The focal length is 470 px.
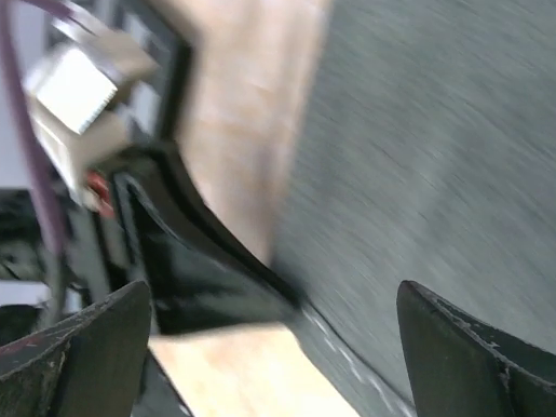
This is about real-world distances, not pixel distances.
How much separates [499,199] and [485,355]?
0.359 feet

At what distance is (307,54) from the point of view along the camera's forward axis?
256 millimetres

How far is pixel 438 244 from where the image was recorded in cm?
20.3

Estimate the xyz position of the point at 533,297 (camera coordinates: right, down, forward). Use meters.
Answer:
(0.097, 0.034, 0.172)

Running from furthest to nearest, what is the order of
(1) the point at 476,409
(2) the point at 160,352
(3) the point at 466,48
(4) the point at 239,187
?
(2) the point at 160,352 → (4) the point at 239,187 → (3) the point at 466,48 → (1) the point at 476,409

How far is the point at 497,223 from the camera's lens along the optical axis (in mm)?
181

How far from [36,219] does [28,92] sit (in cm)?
7.0

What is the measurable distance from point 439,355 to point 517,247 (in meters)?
0.089

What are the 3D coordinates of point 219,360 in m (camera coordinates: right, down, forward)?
(-0.047, 0.123, 0.373)

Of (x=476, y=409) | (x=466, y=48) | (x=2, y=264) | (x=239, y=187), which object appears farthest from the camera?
(x=239, y=187)

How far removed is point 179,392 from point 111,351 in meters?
0.364

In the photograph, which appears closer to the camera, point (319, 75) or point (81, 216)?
point (81, 216)

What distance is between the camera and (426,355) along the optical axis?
11.7 cm

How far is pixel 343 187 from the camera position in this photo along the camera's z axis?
0.245 m

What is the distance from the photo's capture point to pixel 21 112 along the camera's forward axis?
213 mm

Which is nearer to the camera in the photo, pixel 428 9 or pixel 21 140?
pixel 428 9

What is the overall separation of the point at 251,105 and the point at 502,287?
0.187 meters

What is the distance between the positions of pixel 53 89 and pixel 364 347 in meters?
0.192

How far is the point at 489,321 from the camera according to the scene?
0.614 feet

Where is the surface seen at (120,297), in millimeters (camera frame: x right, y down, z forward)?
(-42, 24, 124)

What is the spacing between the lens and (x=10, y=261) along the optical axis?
0.254m

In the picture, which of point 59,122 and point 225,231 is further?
point 225,231

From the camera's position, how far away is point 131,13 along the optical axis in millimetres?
381
